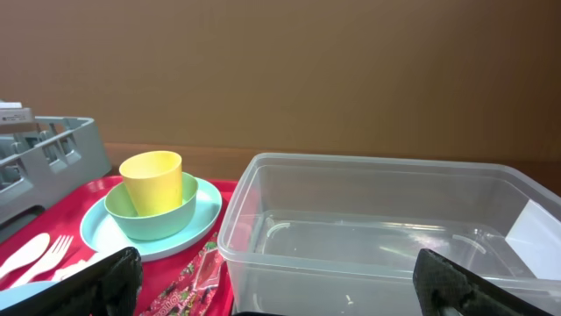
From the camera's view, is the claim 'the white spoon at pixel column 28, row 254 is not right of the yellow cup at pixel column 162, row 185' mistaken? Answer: No
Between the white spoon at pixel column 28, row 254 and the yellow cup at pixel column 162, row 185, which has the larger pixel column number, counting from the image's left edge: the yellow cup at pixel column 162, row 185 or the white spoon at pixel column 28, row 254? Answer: The yellow cup
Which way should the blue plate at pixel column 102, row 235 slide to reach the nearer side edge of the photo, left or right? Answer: Left
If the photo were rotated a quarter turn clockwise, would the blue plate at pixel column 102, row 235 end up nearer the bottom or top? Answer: Top
